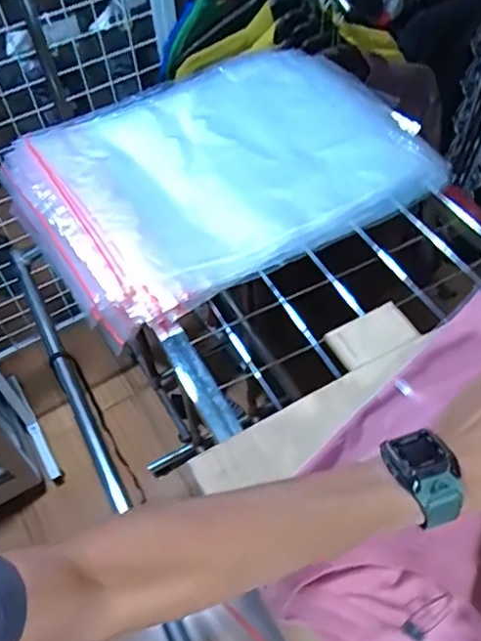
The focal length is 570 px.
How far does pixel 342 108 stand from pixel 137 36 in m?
0.460

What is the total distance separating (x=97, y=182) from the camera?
2.174 ft

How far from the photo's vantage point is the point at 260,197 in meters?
0.675

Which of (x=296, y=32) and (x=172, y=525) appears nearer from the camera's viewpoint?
(x=172, y=525)

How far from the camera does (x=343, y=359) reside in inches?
21.23

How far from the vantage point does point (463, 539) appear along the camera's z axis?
1.371 ft

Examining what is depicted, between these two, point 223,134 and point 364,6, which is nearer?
point 223,134

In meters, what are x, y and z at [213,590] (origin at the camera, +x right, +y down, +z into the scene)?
(-0.017, 0.175, 0.368)

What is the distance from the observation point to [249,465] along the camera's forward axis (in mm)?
490

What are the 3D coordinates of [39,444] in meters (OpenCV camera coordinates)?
(-0.584, 0.359, 1.664)

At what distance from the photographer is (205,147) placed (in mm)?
730

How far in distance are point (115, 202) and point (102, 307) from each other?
12.7cm

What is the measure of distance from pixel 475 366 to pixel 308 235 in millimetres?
231

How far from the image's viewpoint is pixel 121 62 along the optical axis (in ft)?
3.441

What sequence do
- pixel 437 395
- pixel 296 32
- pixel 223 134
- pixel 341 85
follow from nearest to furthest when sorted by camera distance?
1. pixel 437 395
2. pixel 223 134
3. pixel 341 85
4. pixel 296 32

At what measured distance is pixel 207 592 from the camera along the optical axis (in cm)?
36.7

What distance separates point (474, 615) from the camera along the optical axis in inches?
15.54

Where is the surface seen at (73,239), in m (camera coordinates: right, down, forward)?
(-0.180, -0.087, 0.625)

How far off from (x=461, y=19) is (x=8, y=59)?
809mm

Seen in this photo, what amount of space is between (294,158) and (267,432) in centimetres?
36.4

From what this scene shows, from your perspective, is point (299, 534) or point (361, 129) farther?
point (361, 129)

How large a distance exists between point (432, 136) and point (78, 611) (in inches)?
40.43

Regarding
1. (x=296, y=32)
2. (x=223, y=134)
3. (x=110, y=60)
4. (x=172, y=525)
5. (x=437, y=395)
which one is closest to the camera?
(x=172, y=525)
